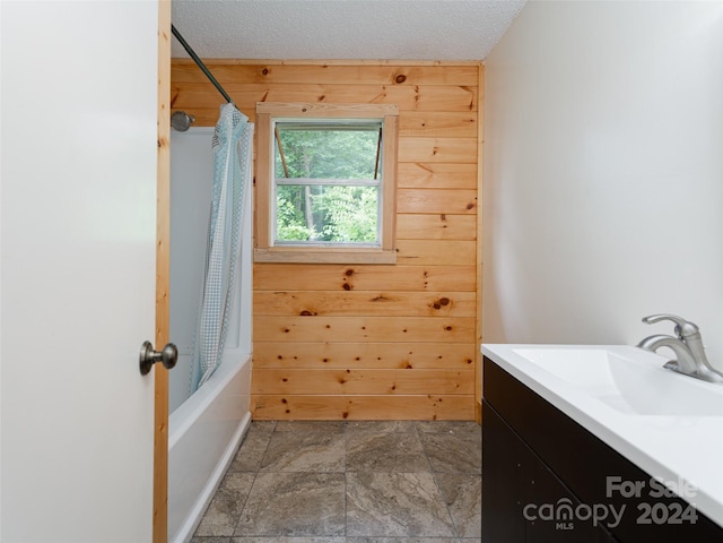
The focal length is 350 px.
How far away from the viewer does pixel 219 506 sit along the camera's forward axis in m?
1.56

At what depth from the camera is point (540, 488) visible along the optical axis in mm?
771

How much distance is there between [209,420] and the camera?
1599mm

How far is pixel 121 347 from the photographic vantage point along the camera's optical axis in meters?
0.70

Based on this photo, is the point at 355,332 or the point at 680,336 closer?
the point at 680,336

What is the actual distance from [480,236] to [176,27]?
221 cm

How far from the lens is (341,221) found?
2.45 m

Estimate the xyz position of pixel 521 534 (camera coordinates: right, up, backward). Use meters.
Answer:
(0.38, -0.63, -0.85)

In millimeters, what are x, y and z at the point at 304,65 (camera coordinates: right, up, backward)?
(-373, 1349, -2312)

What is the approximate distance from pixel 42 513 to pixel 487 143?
2459 mm

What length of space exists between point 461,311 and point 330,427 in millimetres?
1142

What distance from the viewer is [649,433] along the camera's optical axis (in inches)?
21.5

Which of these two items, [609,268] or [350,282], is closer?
[609,268]

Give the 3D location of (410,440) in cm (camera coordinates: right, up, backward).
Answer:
(30, -102, -212)

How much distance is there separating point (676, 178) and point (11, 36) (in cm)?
141

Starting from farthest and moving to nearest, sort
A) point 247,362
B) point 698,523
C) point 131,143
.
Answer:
point 247,362
point 131,143
point 698,523

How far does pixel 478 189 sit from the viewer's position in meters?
2.34

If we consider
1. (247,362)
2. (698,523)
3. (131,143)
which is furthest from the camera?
(247,362)

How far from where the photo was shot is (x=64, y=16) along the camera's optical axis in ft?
1.77

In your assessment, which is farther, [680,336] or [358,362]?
[358,362]

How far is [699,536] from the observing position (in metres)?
0.43

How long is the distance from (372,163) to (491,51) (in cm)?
99

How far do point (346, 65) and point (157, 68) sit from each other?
68.5 inches
